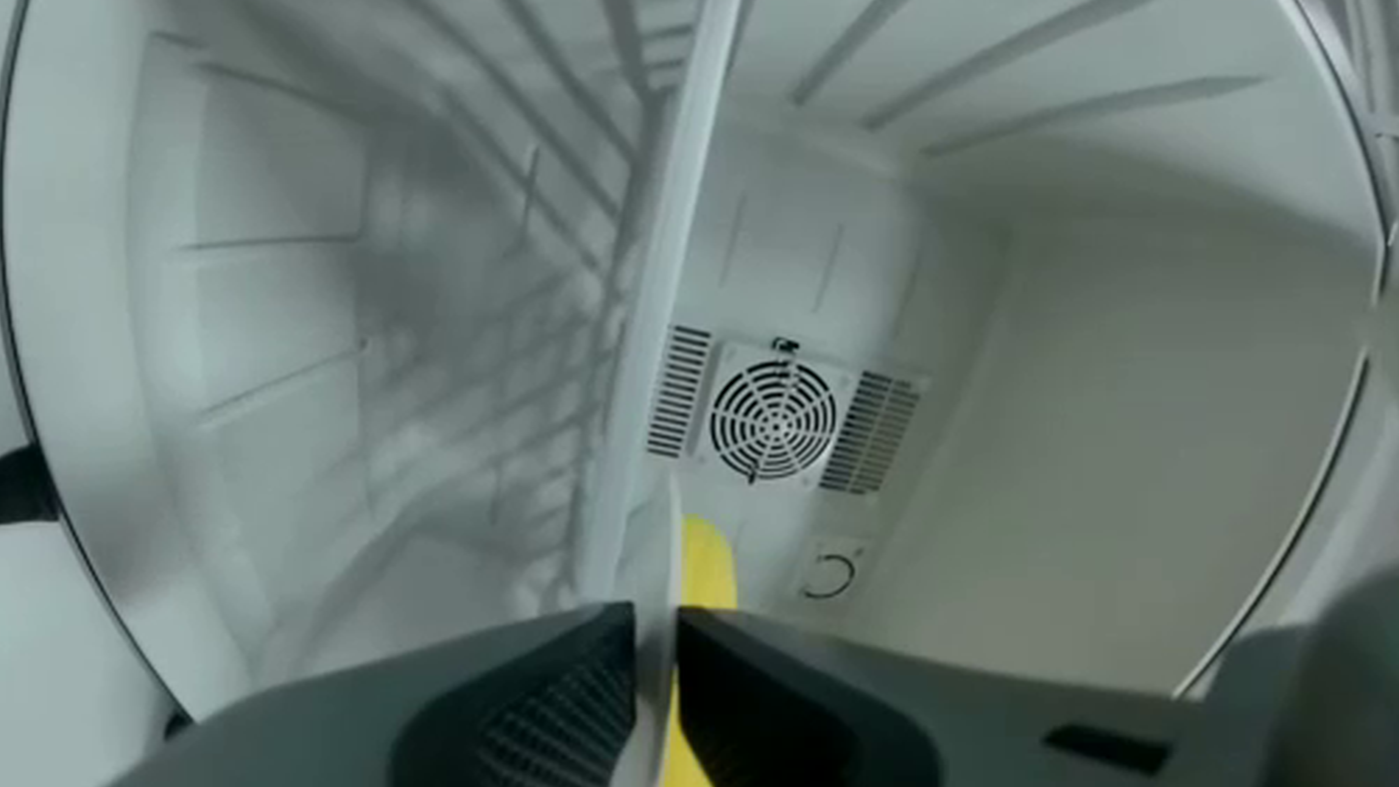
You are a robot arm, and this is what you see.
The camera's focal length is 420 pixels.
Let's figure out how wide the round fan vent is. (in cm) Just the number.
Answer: 8.0
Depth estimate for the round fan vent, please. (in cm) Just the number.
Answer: 25.7
